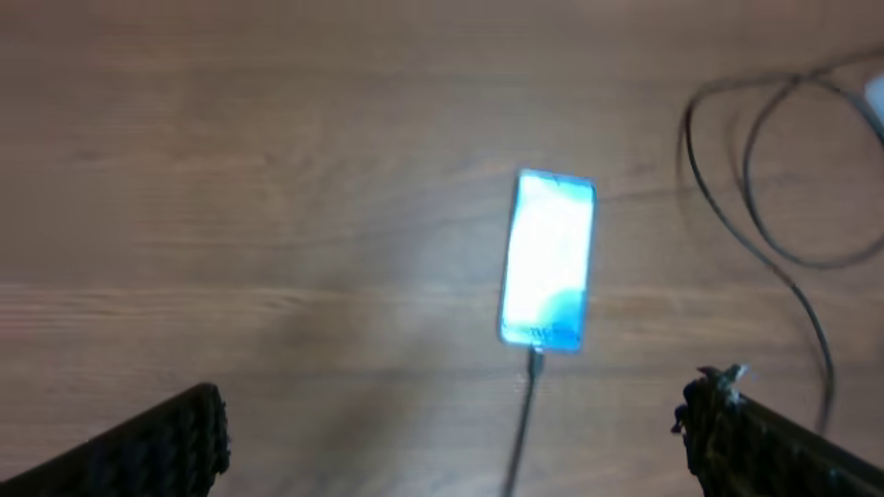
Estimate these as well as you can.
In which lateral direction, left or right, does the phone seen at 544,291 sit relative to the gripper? right
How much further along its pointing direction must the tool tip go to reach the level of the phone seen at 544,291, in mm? roughly 282 mm
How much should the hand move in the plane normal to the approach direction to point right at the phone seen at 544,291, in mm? right: 93 mm and down: 144 mm
